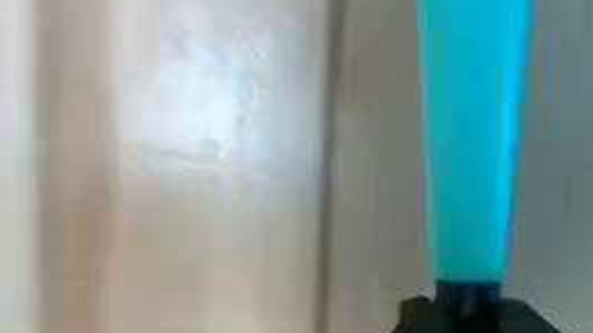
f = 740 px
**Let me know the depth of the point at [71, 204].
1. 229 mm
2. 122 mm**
2.

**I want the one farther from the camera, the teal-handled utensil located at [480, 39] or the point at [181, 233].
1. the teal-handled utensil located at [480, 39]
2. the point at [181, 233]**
2.

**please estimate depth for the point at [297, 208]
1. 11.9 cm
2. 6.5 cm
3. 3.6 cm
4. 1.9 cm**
1.

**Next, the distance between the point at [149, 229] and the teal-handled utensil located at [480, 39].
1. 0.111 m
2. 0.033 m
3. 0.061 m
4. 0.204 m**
3.

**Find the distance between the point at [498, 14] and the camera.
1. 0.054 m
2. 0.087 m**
2.

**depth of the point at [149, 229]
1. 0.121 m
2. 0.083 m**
1.

